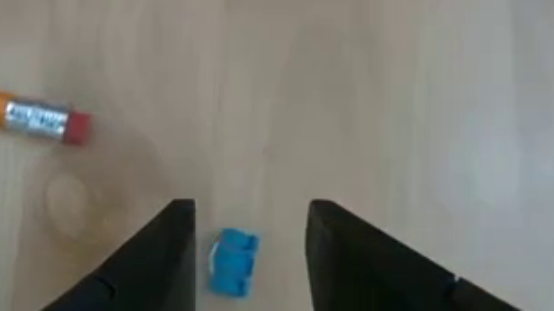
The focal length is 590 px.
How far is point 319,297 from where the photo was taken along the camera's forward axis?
10.0 cm

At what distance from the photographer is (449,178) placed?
18.1 cm

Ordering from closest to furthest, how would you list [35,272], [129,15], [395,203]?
[35,272] < [129,15] < [395,203]

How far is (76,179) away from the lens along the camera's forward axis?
0.452 feet

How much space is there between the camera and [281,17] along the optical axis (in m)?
0.168

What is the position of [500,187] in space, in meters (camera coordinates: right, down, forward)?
(0.065, 0.009, 0.187)

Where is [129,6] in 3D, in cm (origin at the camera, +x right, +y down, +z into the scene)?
(-3.9, -4.0, 15.1)

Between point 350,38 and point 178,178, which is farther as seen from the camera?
point 350,38

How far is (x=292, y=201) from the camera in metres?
0.159

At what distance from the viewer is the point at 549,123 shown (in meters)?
0.199

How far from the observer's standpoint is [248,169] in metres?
0.156

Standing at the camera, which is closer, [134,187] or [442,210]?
[134,187]

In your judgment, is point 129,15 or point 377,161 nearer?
point 129,15

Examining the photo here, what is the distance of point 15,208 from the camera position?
131mm

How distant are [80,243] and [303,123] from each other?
0.223 ft

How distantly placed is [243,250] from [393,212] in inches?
1.85

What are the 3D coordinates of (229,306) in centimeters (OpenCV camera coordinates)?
(-1.2, 3.7, 14.7)

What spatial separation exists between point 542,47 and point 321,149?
0.294 feet

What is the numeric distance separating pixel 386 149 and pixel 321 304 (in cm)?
8.3

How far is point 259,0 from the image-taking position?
16.7cm

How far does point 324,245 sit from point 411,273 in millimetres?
18

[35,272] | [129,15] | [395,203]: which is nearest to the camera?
[35,272]
